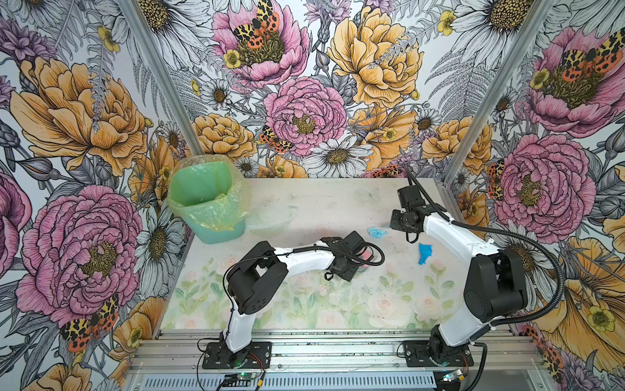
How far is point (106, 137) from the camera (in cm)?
64.8
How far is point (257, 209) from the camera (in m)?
1.113
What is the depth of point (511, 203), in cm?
87.2
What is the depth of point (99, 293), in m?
0.630
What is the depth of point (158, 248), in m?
0.857
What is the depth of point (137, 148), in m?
0.754
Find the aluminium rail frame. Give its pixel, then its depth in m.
(307, 359), 0.748 m
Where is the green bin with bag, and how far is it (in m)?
(211, 193), 1.000 m
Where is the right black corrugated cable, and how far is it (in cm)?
(531, 240), 47.3 cm
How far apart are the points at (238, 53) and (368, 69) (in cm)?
45.3
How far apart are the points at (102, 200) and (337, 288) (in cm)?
74.3
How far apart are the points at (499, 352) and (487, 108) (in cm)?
86.0
